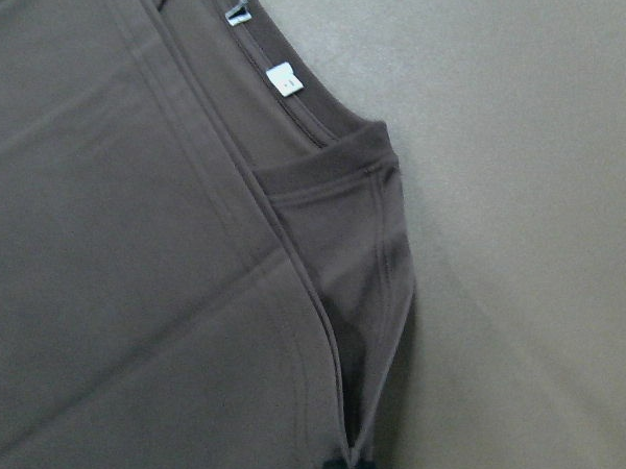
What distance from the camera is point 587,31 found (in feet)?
0.75

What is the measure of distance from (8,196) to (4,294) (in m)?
0.06

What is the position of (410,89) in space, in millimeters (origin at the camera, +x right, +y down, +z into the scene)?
(48, -72, 237)

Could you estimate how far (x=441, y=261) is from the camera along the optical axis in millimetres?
209

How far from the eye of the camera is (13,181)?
267mm

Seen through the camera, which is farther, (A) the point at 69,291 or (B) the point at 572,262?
(A) the point at 69,291

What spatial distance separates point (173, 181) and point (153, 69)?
7.2cm

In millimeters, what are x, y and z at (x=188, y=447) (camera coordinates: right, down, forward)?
(-56, 96, 217)

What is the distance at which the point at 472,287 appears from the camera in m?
0.20

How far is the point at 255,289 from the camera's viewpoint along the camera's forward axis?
8.99 inches

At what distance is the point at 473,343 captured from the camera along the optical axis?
197 millimetres

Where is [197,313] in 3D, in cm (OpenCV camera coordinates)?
(-5.5, 3.8, 23.0)

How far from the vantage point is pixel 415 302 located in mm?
206

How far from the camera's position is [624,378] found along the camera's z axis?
0.18 metres

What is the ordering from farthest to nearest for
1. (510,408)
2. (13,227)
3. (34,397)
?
(13,227)
(34,397)
(510,408)

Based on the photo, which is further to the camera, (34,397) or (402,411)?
(34,397)

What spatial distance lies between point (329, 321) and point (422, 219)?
0.203 ft

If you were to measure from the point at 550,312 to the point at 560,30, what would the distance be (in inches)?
5.40

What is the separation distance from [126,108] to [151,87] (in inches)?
0.73

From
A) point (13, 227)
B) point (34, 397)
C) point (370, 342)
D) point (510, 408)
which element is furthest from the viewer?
point (13, 227)

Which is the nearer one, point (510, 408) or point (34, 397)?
point (510, 408)

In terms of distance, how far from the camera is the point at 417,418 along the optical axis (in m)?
0.19

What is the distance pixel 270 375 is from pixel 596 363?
0.13 meters
